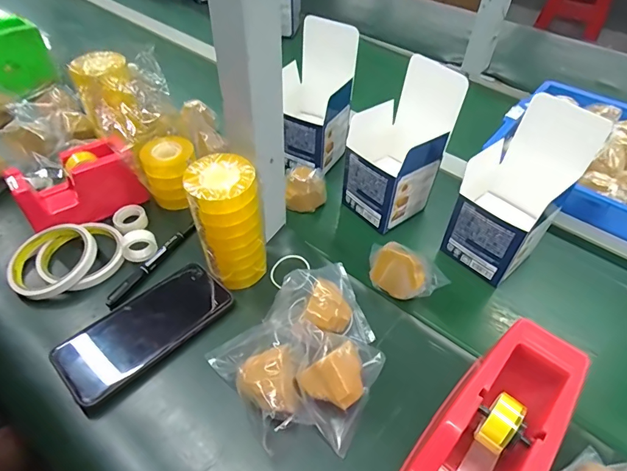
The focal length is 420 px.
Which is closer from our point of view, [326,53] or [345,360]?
[345,360]

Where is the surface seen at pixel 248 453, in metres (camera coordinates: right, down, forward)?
(-0.054, 0.181, 0.346)

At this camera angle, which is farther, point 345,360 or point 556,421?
point 345,360

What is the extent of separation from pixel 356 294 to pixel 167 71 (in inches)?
47.78

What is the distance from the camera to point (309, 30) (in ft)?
1.724

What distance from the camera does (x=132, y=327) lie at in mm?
402

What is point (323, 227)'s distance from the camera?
531 mm

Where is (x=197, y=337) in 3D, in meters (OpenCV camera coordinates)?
(-0.117, 0.103, 0.421)

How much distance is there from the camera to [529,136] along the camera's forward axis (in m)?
0.442

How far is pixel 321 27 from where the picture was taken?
51.3 cm

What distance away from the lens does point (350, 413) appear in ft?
1.218

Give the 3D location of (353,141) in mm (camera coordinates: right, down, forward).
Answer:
(48, -113, 504)

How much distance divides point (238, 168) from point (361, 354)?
8.24 inches

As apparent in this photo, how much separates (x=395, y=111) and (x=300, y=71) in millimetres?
151

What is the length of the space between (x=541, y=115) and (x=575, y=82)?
0.454 meters

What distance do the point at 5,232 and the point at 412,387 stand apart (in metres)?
0.478

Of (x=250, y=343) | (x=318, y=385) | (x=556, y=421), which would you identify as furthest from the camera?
(x=250, y=343)

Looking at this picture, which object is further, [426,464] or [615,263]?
[615,263]

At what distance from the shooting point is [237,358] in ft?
1.263

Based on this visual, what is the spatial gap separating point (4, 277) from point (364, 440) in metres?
0.400

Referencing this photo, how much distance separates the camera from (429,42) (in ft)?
2.729

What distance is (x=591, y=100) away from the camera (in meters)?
0.648

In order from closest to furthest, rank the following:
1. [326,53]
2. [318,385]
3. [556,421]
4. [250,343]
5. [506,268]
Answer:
[556,421] < [318,385] < [250,343] < [506,268] < [326,53]
